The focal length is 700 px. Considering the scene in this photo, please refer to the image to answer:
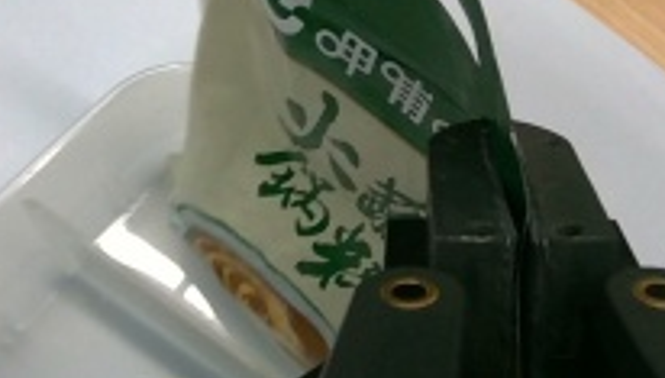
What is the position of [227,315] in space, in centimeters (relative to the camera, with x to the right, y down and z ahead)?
(-3.3, 4.0, 23.6)

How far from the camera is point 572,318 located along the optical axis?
0.076 m

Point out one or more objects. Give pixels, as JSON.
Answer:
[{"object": "pouch", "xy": [311, 101]}]

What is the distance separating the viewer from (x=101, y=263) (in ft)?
0.766

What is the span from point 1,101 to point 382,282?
212mm

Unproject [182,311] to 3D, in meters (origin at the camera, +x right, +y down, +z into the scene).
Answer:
(-0.046, 0.038, 0.234)

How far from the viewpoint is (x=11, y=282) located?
216 millimetres

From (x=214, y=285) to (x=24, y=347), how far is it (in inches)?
2.21

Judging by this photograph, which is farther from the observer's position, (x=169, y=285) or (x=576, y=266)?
(x=169, y=285)

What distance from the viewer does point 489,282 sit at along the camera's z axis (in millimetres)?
78

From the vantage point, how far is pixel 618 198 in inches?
10.73

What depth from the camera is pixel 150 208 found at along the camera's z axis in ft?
0.795

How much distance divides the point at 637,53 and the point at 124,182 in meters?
0.221

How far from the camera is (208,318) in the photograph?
0.235 m

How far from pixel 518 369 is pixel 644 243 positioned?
21.1 cm

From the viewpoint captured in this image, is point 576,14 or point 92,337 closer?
point 92,337

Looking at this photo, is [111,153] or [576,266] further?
[111,153]

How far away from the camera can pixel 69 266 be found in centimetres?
23.2
